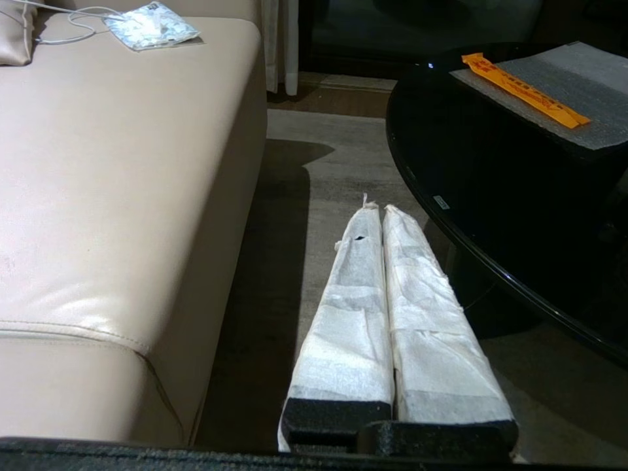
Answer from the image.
1. In terms of distance from the camera, does the point at x=78, y=426 exceed the point at x=262, y=240?
No
2. Hey, which is nearer the camera, the point at x=49, y=287 or the point at x=285, y=203?
point at x=49, y=287
3. What's the spatial distance between the point at x=220, y=404 and the point at x=530, y=57 in mm? No need to be exact.
954
4. Tell me the distance from the viewpoint to the point at x=530, y=57. [mm] No need to be exact.
897
5. Is it the point at x=220, y=404 or the point at x=173, y=125 that's farther from the camera?
point at x=220, y=404
